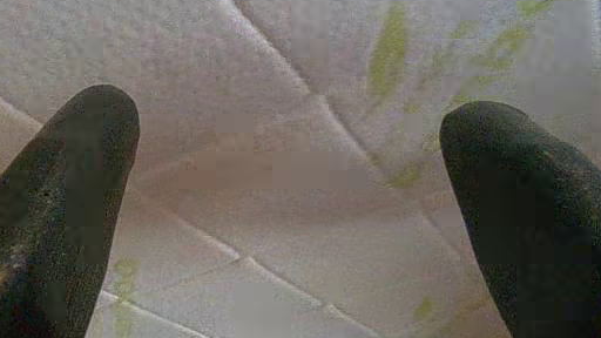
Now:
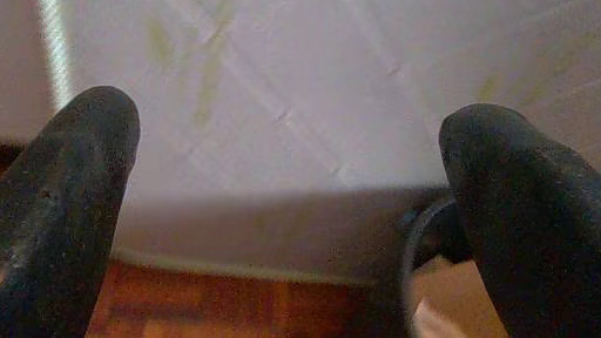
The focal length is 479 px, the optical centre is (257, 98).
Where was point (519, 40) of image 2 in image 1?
[448, 282]
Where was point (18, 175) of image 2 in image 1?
on the gripper
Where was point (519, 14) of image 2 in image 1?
[444, 269]
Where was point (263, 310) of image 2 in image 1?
out of view
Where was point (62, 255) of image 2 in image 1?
on the gripper
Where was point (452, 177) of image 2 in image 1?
on the gripper
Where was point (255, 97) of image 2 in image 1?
[177, 332]
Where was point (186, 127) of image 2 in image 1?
out of view
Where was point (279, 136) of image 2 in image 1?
out of view
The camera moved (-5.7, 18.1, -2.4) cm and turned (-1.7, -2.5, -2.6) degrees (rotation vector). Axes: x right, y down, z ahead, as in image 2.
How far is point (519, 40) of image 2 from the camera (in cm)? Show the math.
In image 1: (448, 282)
Lens distortion: small
Corrected for the turn = (448, 282) rotated by (1.7, 2.5, 2.6) degrees = (462, 278)
Disparity in y = 278 - 40 = 238 px
Pixels from centre = 278 - 98 = 180 px
Depth = (focal length * move down - pixels from centre * move ahead) / disparity = (479 * 18.1 - 180 * (-2.4)) / 238 = (8669.9 - (-432)) / 238 = 9101.9 / 238 = 38.2 cm
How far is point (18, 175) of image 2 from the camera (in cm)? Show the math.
In image 1: it moves with the camera, so can't triangulate
Depth by eye ≈ 6.8 cm
